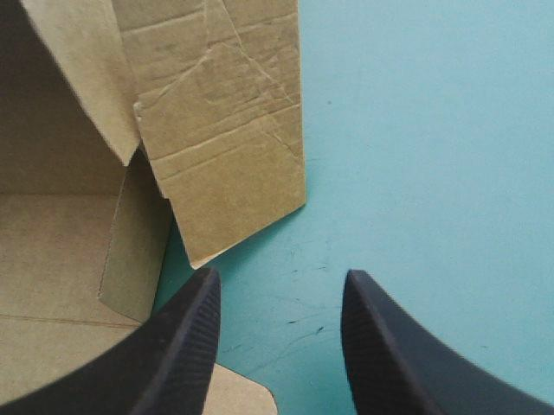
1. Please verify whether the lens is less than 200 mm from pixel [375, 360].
Yes
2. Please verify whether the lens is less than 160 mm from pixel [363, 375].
Yes
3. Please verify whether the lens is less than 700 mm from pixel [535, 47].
Yes
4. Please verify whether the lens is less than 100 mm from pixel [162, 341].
Yes
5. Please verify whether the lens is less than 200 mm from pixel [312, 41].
No
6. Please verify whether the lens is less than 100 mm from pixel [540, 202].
No
